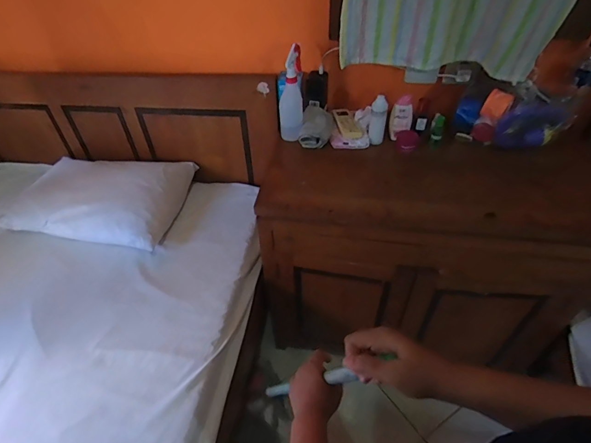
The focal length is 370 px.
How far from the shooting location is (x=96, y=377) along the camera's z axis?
820 mm

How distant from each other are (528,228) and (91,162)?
4.348 feet

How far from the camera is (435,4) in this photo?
828 mm

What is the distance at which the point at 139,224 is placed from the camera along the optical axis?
1044mm

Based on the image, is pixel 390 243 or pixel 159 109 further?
pixel 159 109

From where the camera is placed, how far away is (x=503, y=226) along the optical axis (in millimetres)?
818

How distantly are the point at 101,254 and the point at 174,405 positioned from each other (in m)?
0.510

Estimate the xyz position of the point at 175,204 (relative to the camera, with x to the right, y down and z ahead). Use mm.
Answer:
(-394, -57, 1178)

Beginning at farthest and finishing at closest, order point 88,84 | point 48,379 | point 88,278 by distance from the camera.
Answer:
point 88,84
point 88,278
point 48,379

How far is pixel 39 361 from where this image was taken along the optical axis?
829 millimetres

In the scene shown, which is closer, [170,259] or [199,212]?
[170,259]

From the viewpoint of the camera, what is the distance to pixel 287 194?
87.6 centimetres

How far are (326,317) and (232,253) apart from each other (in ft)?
1.217

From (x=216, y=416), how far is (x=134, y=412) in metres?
0.190

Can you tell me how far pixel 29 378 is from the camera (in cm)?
80.2

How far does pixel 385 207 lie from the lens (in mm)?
846

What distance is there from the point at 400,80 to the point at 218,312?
0.787 metres

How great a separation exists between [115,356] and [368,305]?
2.248ft

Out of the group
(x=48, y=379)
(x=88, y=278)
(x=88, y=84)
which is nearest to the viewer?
(x=48, y=379)

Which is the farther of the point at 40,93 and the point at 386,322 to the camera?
the point at 40,93

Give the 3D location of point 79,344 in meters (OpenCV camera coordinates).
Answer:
(-0.532, 0.302, 0.865)

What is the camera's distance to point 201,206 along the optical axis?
1217 mm

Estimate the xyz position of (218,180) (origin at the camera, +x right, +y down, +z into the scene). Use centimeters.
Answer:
(-28.0, -14.7, 130.8)
